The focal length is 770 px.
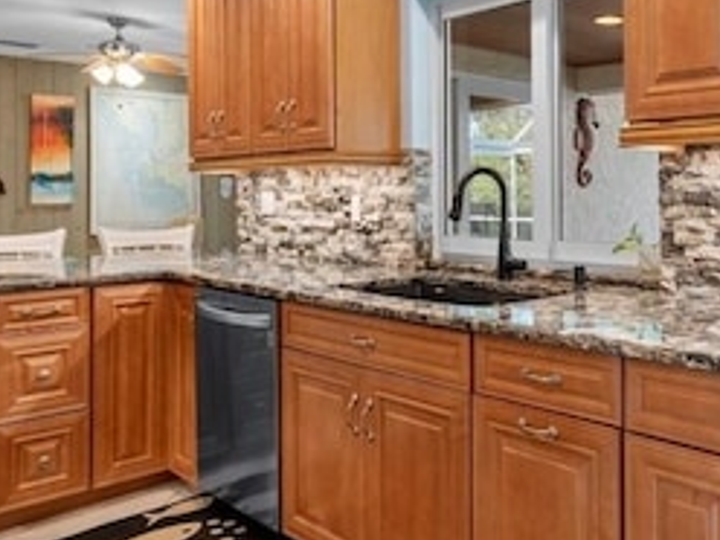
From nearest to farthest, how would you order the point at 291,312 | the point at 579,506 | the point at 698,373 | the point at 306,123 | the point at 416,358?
the point at 698,373 → the point at 579,506 → the point at 416,358 → the point at 291,312 → the point at 306,123

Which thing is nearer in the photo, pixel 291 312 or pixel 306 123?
pixel 291 312

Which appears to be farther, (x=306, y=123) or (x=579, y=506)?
(x=306, y=123)

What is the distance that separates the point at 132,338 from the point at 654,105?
243 centimetres

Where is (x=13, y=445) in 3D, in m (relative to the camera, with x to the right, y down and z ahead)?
(-1.17, 0.61, 3.32)

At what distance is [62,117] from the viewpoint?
7607 millimetres

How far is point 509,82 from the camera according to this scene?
3.08 m

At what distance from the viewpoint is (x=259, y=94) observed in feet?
11.7

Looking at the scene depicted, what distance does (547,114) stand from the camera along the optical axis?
2807 mm

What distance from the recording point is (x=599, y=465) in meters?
1.64

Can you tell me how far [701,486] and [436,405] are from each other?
788 mm

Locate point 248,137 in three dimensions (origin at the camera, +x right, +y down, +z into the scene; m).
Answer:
(-0.46, -0.60, 3.67)

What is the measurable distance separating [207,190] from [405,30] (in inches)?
222

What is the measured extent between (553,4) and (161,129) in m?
5.86

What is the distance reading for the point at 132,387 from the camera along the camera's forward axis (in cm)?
354

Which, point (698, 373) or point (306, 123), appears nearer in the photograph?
point (698, 373)

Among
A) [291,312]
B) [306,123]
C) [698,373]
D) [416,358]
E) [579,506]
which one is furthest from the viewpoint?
[306,123]

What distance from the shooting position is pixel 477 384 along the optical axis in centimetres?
195

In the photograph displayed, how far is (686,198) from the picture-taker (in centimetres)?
213

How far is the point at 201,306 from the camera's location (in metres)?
3.24

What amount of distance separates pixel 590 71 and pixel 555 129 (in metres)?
0.26

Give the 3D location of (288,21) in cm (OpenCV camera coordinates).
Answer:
(-27, -104, 333)

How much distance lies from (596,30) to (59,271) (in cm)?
235
